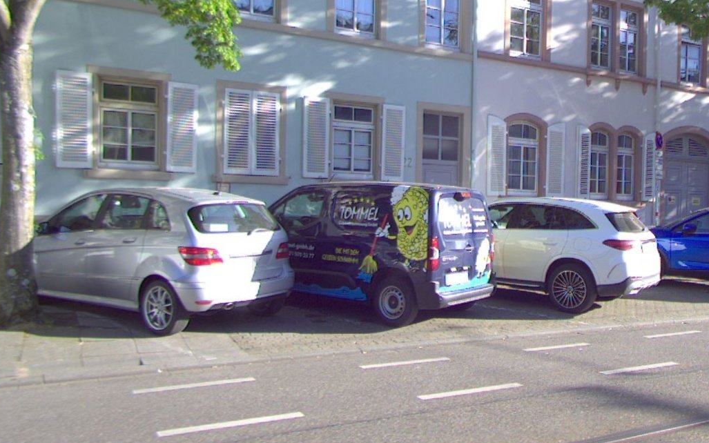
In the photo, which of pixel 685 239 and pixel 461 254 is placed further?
pixel 685 239

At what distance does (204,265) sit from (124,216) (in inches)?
64.3

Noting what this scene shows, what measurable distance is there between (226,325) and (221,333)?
394 mm

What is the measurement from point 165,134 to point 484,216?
6.61 m

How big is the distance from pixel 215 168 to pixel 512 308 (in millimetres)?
6655

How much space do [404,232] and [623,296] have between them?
4.73 meters

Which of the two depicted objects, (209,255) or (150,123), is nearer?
(209,255)

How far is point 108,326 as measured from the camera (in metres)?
8.37

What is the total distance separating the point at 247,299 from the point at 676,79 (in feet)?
50.6

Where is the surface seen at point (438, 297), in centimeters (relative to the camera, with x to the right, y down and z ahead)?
(105, 90, 840)

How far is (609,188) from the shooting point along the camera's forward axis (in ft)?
57.6

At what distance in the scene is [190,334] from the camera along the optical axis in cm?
814

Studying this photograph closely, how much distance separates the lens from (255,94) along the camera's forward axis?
13851 millimetres

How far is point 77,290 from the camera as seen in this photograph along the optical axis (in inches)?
358

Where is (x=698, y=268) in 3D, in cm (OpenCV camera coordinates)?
(658, 87, 1217)

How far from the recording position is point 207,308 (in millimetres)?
8301

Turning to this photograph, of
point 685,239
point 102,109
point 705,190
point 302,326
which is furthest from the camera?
point 705,190

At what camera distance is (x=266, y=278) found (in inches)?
341

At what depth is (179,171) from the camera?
13434 mm

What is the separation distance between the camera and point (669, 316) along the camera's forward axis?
955 centimetres

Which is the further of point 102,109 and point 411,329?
point 102,109

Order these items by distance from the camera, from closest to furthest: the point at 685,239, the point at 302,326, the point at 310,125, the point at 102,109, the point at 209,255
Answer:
the point at 209,255, the point at 302,326, the point at 685,239, the point at 102,109, the point at 310,125

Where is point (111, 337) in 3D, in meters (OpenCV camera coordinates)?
(-2.57, 1.20, 7.90)
